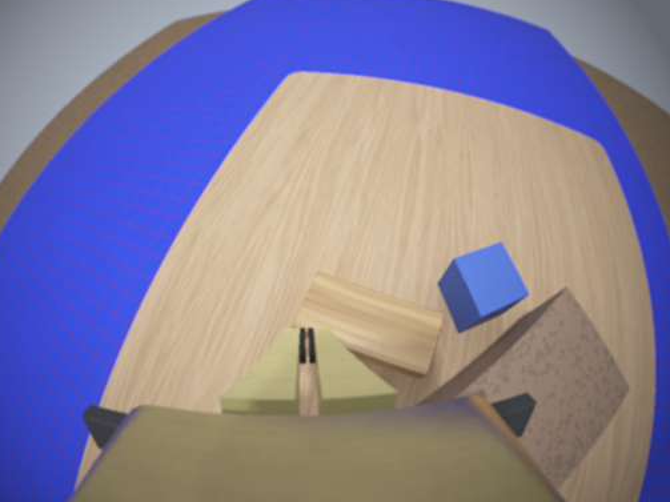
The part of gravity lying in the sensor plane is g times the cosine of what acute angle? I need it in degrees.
61

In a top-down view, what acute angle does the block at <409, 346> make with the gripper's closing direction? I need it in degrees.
25

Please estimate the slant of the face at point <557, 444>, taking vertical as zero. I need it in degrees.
90

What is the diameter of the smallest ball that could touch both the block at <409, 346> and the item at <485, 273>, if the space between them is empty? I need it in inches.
0.4

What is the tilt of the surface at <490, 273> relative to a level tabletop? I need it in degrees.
0

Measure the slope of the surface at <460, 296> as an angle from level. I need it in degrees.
90

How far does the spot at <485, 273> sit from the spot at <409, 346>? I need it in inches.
2.2

